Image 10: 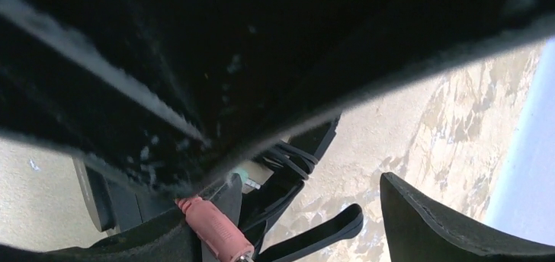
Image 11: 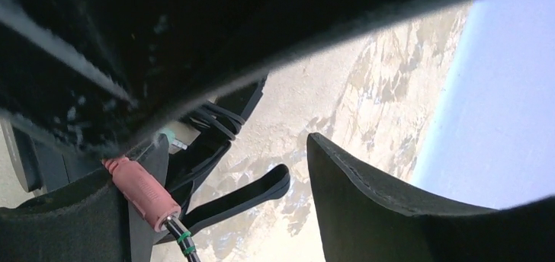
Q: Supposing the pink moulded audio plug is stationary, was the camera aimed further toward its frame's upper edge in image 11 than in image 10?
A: no
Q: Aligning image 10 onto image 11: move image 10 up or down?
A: up
